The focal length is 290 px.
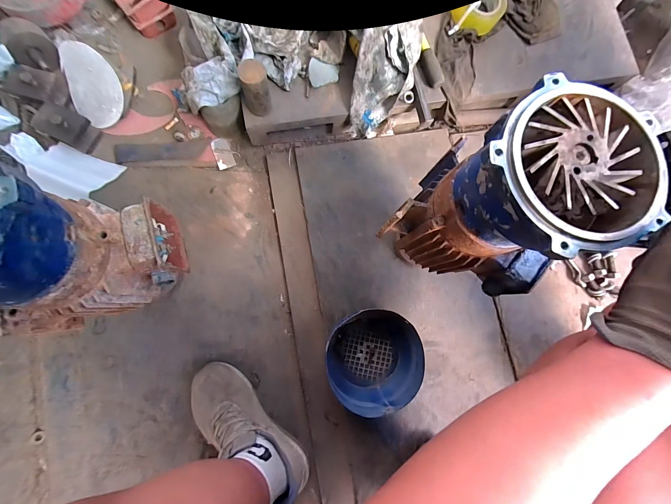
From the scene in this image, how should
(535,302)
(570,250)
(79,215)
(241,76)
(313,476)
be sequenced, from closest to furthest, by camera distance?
(570,250) → (79,215) → (241,76) → (313,476) → (535,302)

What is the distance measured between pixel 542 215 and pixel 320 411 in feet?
1.889

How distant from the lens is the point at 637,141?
273mm

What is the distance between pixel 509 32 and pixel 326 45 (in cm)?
46.9

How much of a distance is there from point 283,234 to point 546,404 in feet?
1.883

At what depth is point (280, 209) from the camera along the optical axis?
70.2cm

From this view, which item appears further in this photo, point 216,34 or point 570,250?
point 216,34

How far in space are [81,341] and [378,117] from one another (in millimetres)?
817

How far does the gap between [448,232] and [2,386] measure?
934 mm

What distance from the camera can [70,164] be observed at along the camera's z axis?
63.5 centimetres

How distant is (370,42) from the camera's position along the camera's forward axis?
58.6 centimetres

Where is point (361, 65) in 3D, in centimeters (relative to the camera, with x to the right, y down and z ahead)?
(5.5, -38.7, 61.0)

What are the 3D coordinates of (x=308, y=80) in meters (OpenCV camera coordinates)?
(-0.060, -0.382, 0.654)

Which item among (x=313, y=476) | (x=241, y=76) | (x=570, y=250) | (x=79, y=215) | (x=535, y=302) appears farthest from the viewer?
(x=535, y=302)

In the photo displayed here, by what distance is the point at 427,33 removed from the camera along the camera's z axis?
0.717 m

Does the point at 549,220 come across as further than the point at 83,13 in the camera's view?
No

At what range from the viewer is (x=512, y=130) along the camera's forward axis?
0.269 meters

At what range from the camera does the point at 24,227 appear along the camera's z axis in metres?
0.273

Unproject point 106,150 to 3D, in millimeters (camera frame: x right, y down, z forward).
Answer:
(-532, -236, 682)

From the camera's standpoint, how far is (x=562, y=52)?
748 mm

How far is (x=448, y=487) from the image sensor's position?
199mm

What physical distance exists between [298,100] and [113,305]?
0.534 m
